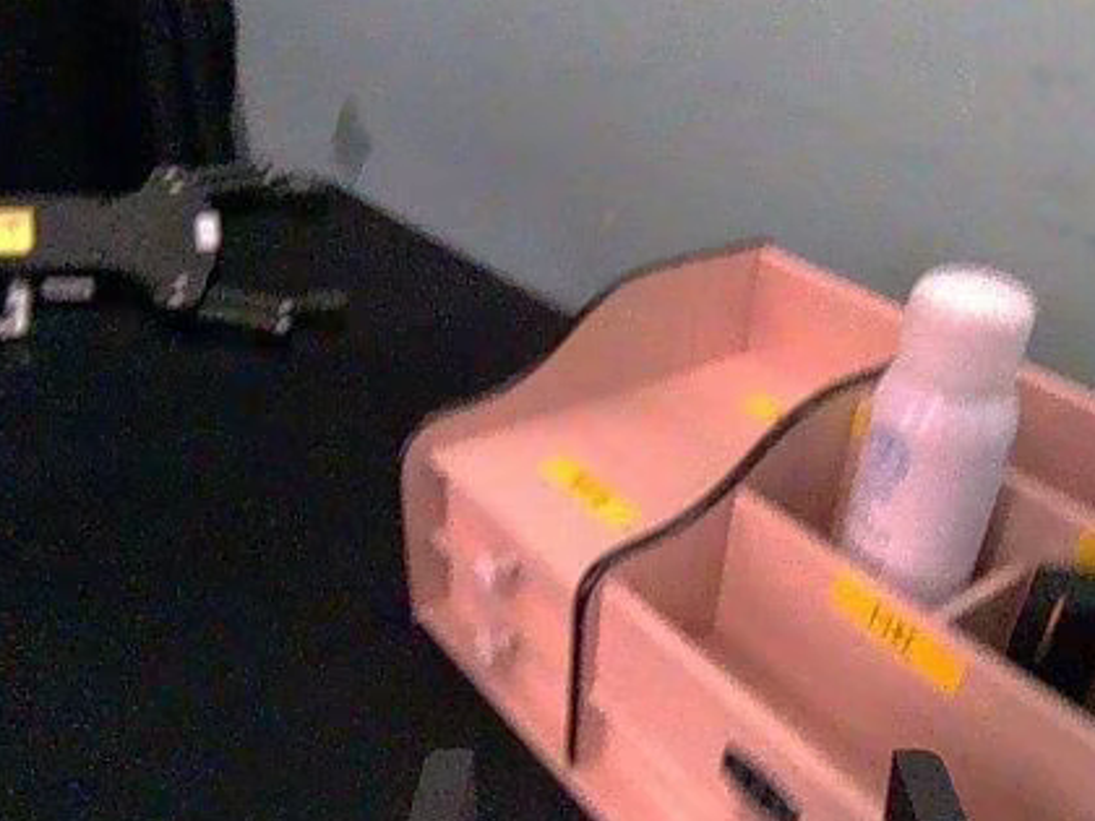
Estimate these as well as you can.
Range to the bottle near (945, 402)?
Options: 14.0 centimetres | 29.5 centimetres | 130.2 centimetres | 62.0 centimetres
29.5 centimetres

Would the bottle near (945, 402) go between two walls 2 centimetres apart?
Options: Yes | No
No

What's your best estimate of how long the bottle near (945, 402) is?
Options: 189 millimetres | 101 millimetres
101 millimetres

